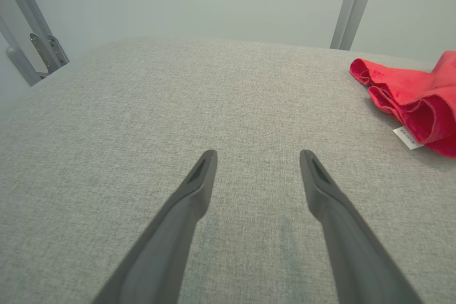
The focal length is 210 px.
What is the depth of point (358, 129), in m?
0.198
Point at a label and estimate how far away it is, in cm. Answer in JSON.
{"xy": [401, 131], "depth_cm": 19.5}
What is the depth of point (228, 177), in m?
0.159
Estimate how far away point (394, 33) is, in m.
0.621
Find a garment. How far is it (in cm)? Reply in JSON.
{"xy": [448, 111], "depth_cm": 15.0}
